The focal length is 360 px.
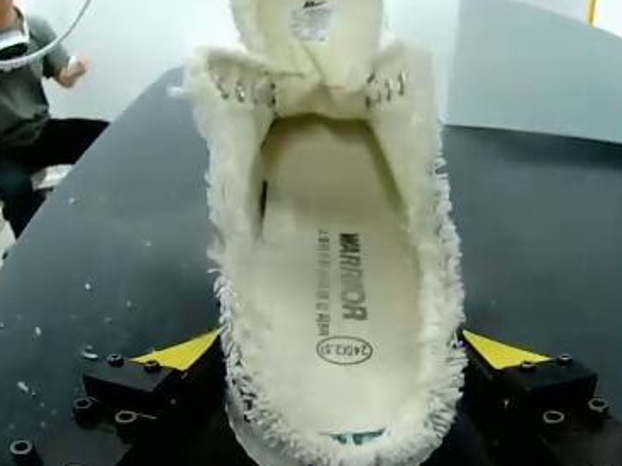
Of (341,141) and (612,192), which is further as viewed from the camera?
(612,192)

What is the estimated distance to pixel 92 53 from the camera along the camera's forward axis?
51.46 inches

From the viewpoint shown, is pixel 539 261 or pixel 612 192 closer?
pixel 539 261

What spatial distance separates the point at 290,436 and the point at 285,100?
152 millimetres

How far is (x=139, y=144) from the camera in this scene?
302 millimetres

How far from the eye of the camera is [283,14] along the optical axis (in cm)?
15.2

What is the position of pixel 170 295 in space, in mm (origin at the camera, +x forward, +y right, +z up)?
(157, -66, -29)

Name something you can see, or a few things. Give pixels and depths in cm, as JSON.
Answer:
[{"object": "insole", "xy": [334, 295], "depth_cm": 12.9}]

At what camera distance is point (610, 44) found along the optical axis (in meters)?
0.258

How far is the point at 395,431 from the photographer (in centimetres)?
7.8

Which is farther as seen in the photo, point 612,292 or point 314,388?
point 612,292

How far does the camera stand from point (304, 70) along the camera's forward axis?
16.6 cm

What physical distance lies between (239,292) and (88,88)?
1.844m

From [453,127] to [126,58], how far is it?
159.5cm

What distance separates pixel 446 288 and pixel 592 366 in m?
0.097

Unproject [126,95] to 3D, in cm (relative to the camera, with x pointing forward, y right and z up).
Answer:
(146.9, -90.1, 63.8)

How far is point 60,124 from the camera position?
0.932m

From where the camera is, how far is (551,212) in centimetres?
20.9
